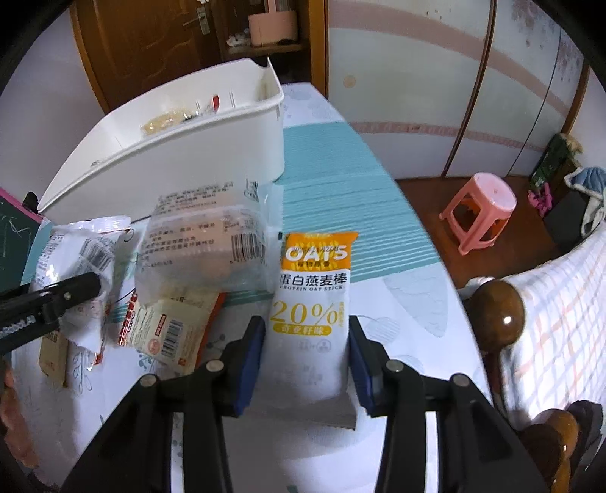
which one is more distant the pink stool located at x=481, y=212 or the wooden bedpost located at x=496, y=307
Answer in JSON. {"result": "pink stool"}
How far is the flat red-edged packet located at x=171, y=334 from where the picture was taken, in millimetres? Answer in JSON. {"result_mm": 128}
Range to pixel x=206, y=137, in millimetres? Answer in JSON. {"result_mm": 141}
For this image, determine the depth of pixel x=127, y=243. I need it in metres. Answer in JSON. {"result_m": 0.187}
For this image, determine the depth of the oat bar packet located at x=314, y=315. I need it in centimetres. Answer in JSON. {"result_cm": 11.0}
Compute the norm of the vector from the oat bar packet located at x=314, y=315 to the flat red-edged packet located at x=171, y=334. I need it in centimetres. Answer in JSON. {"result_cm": 9.6}
